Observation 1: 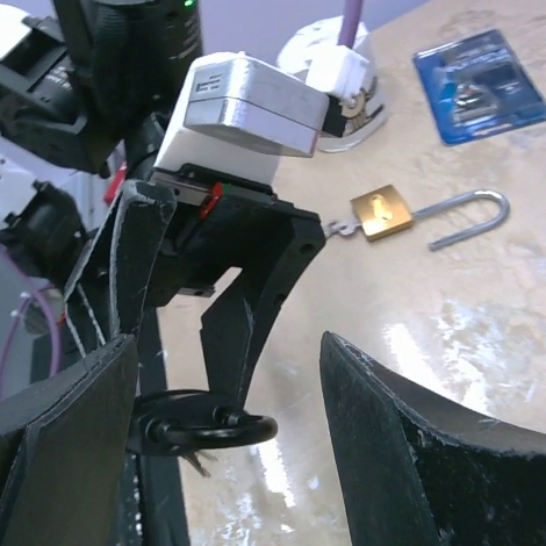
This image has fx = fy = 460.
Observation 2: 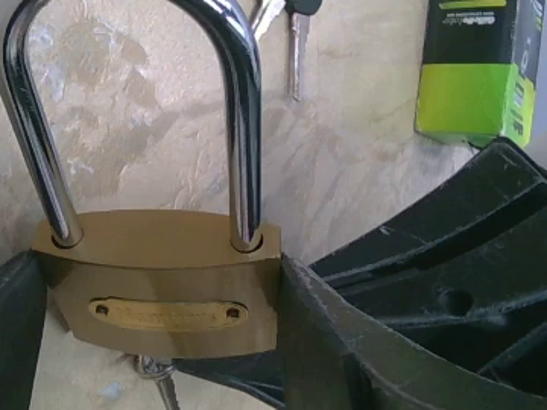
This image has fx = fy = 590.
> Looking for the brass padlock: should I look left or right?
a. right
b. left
b.
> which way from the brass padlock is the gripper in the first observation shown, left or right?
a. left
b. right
a.
